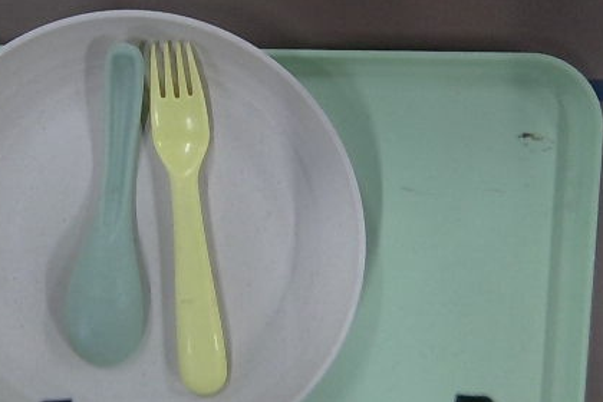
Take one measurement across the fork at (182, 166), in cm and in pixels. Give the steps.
Real span: about 16.3 cm
Endpoints: (173, 42), (200, 393)
Apparent span = sqrt((200 - 173)^2 + (393 - 42)^2) = 352 px
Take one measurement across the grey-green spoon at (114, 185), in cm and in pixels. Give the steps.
Real span: about 15.2 cm
Endpoints: (101, 365), (126, 43)
Apparent span = sqrt((126 - 101)^2 + (365 - 43)^2) = 323 px
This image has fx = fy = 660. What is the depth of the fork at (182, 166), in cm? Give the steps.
Distance from the camera = focal length * real span / apparent span = 660 * 16.3 / 352 = 30.6 cm
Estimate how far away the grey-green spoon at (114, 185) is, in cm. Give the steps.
Distance from the camera = focal length * real span / apparent span = 660 * 15.2 / 323 = 31.1 cm
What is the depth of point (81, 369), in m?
0.32
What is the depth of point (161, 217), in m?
0.31
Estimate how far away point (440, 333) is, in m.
0.32
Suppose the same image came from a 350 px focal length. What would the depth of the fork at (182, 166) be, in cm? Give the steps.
Distance from the camera = focal length * real span / apparent span = 350 * 16.3 / 352 = 16.2 cm
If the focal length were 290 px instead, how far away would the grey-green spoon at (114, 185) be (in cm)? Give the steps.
Distance from the camera = focal length * real span / apparent span = 290 * 15.2 / 323 = 13.6 cm
